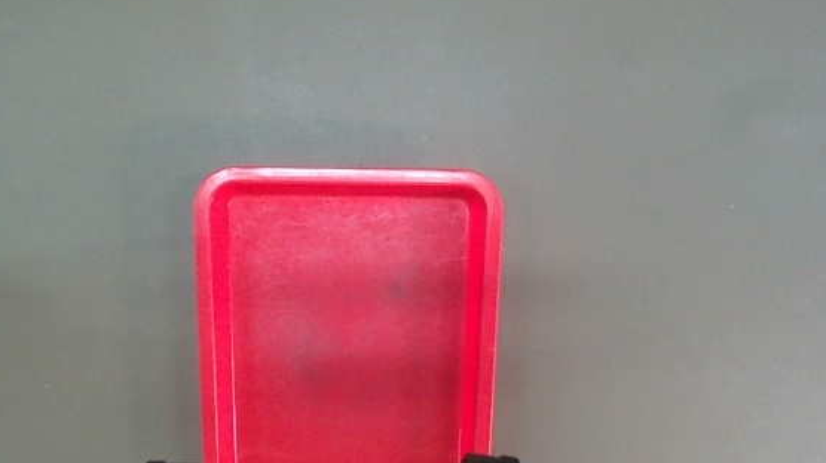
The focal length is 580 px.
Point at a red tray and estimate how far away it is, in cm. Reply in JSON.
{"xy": [346, 279], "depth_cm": 52.8}
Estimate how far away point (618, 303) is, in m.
0.534
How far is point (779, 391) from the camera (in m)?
0.548
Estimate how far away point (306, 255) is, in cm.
52.5
